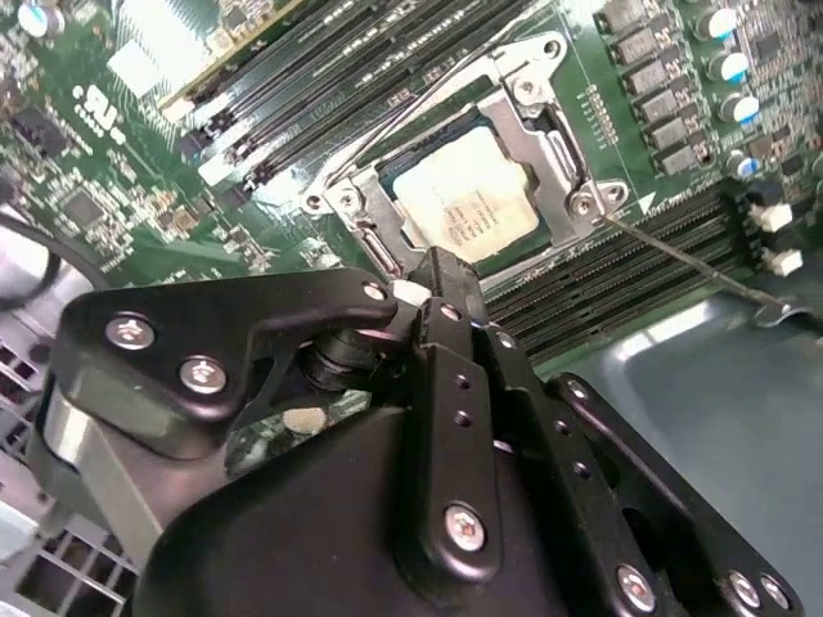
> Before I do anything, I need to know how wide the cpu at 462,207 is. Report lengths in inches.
About 1.8 inches.
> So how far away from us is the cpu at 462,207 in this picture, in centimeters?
The camera is 18.1 centimeters from the cpu at 462,207.
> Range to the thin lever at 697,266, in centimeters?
The thin lever at 697,266 sits about 19.9 centimeters away.
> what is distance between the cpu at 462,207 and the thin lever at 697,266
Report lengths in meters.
Estimated: 0.098 meters.
